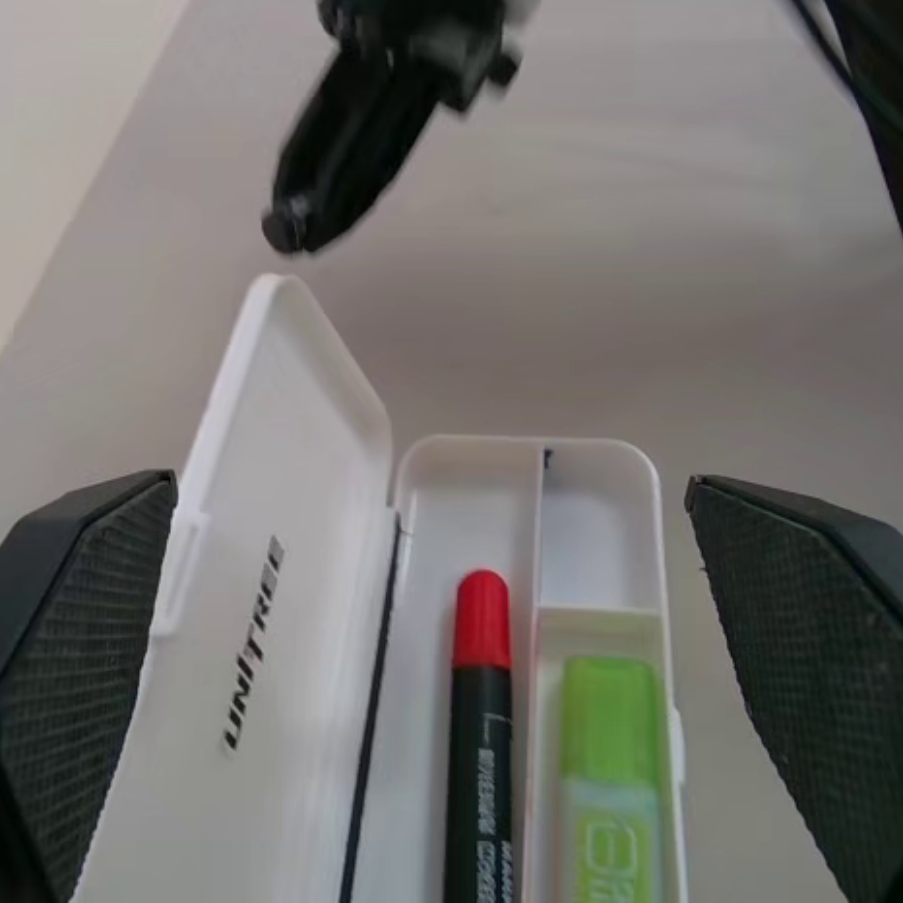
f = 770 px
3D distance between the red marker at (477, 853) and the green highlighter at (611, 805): 0.04 meters
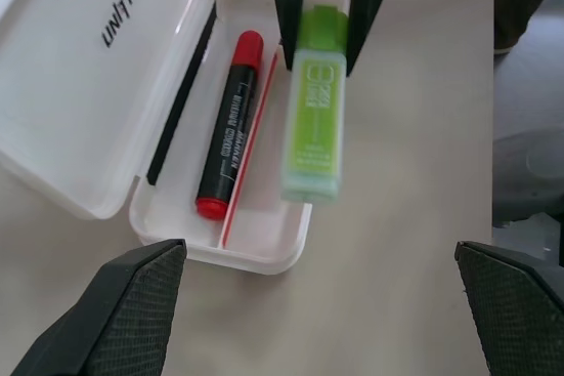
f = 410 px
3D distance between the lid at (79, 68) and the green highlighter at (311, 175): 0.11 meters
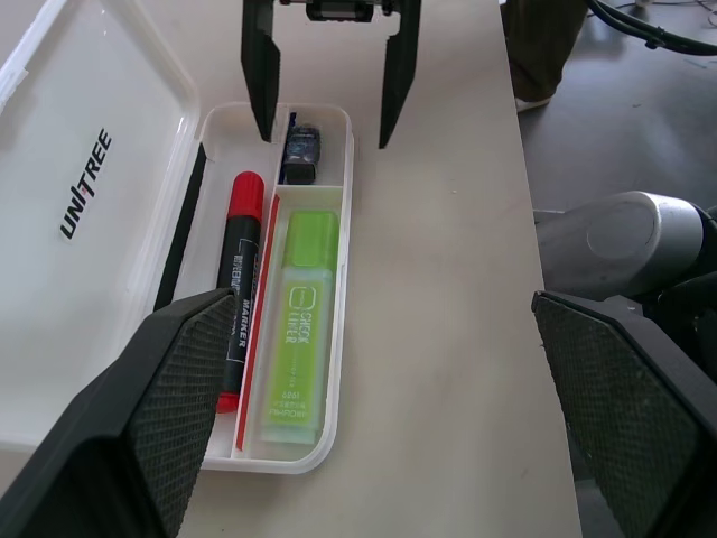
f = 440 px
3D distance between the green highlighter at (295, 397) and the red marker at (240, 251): 0.07 meters
